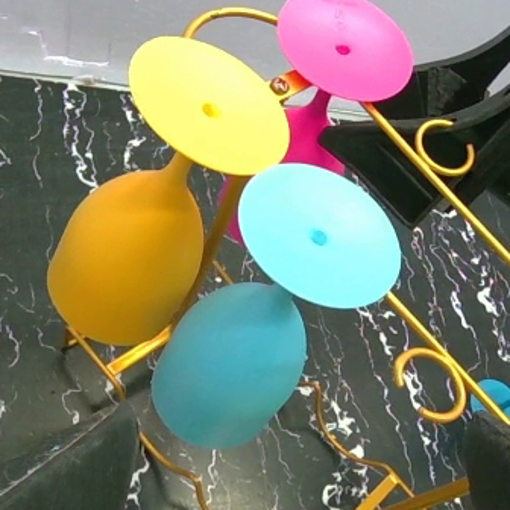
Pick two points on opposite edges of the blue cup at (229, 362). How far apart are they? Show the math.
Real size ~ 6.9 cm
Endpoints: (175, 329), (287, 397)
Size in pixels = sqrt((287 - 175)**2 + (397 - 329)**2) = 131 px
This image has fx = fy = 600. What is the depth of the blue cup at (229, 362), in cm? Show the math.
Distance from the camera = focal length * real size / size in pixels = 600 * 6.9 / 131 = 31.6 cm
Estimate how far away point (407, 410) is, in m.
0.649
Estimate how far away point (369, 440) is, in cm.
61.4
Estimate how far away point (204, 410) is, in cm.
31.0
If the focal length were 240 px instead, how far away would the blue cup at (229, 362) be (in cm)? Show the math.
Distance from the camera = focal length * real size / size in pixels = 240 * 6.9 / 131 = 12.6 cm
